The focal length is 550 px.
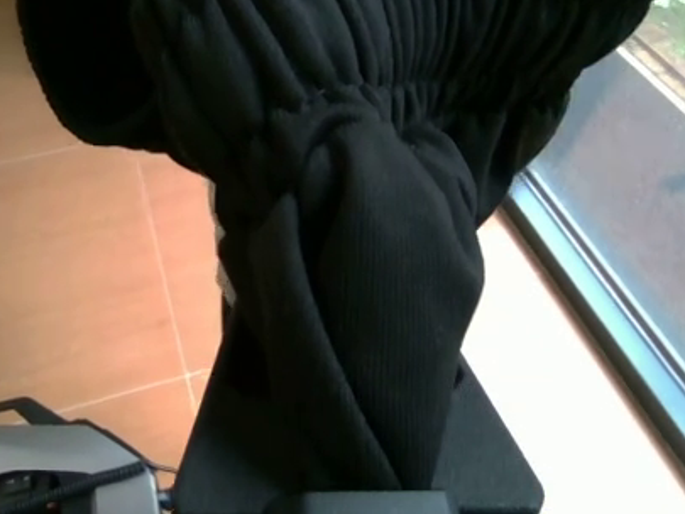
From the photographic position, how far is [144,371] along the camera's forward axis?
1228 millimetres

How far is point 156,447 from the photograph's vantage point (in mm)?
1136

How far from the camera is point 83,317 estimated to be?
1284mm

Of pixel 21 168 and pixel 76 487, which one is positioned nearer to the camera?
pixel 76 487

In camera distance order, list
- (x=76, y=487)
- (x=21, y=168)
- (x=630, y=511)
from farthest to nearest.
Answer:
(x=21, y=168), (x=630, y=511), (x=76, y=487)

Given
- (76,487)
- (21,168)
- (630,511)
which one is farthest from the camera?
(21,168)

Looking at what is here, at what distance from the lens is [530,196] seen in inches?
61.31

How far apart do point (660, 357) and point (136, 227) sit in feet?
4.346

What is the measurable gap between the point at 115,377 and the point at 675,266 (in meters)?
1.255

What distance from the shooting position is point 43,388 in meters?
1.171

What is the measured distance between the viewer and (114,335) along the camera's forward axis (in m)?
1.266

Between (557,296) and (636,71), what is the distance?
56.3 cm

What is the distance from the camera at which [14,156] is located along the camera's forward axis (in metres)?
1.540

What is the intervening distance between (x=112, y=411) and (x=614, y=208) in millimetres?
1237

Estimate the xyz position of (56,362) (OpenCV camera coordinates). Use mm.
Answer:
(-671, 249, 1209)

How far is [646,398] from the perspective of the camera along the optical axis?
4.215ft

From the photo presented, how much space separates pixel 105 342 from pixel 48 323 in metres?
0.157

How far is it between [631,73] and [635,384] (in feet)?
2.222

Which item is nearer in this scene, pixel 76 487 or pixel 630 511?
pixel 76 487

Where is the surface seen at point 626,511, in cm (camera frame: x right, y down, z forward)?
(56.4, 51.0, 116.3)

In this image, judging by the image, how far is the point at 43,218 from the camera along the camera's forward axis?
4.684ft

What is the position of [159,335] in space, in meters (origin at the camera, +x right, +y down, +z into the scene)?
(-0.445, 0.191, 1.282)

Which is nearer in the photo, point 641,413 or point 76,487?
point 76,487
